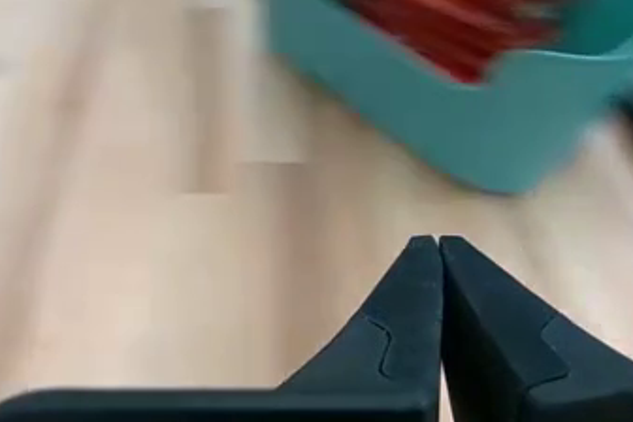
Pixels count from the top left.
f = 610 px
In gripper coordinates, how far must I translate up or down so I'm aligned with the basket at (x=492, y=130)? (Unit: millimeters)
52 millimeters down

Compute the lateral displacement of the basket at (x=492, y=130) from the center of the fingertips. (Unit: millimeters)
49 millimeters right

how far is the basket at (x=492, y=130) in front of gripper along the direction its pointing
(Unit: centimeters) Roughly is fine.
About 23 centimeters

